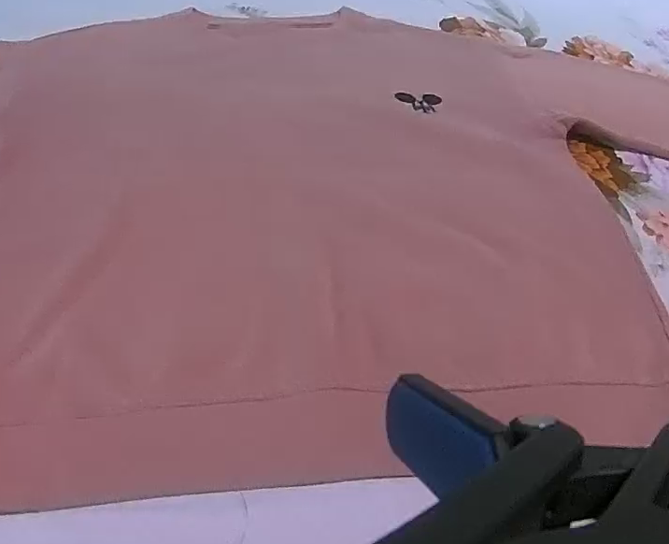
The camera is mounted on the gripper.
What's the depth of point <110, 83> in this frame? Approx. 23.3 in
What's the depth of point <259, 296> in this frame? Approx. 16.6 in
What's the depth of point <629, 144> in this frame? Approx. 24.2 in
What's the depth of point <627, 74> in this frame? Approx. 28.5 in
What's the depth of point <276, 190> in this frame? Approx. 19.8 in
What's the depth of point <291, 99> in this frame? Approx. 23.7 in
